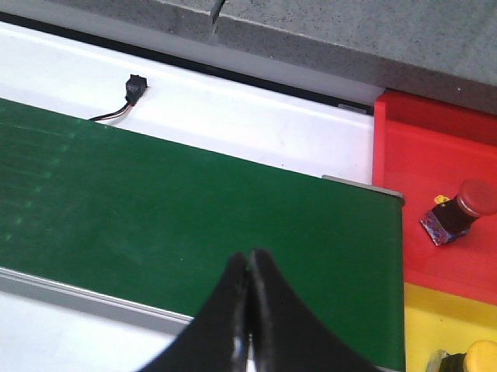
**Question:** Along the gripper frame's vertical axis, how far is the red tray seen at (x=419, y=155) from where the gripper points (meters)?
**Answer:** Down 0.071m.

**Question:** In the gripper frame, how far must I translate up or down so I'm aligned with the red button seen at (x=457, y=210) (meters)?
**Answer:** Down 0.088m.

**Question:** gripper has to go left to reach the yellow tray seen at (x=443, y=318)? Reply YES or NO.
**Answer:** NO.

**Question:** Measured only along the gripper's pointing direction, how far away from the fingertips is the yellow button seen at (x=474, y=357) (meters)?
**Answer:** About 0.114m.

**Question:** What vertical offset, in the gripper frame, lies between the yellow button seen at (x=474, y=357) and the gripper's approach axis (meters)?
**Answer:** Down 0.145m.

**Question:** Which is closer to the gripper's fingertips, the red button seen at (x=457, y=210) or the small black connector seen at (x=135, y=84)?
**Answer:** The red button.

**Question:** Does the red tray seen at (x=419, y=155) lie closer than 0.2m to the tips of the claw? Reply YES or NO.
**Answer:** NO.

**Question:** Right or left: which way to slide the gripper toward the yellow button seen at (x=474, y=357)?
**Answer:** Right.

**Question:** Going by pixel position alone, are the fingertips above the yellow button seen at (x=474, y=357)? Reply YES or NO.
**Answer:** YES.

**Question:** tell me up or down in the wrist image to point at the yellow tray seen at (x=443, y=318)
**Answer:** Down.

